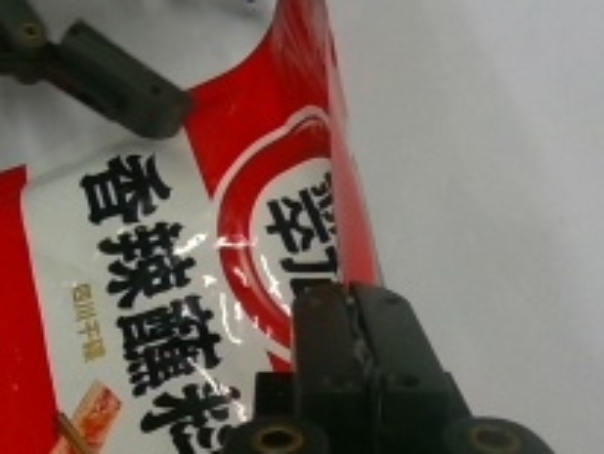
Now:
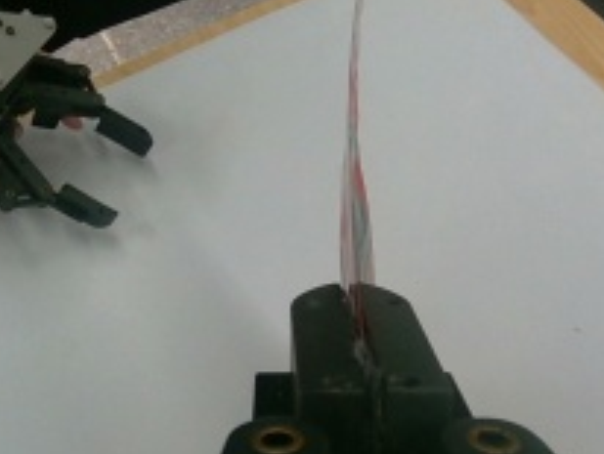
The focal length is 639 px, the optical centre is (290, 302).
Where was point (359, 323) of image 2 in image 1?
on the gripper
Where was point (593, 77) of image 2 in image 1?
out of view
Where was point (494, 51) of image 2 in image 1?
out of view
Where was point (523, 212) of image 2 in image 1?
out of view
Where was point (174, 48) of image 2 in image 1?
out of view
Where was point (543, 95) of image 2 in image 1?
out of view
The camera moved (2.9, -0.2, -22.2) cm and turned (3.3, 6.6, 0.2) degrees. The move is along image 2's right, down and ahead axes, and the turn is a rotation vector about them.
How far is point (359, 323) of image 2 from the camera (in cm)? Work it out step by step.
Same point in image 1: it moves with the camera, so can't triangulate
Depth ≈ 10.4 cm
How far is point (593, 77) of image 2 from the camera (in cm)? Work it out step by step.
Same point in image 1: out of view, so can't triangulate
Depth ≈ 46.5 cm
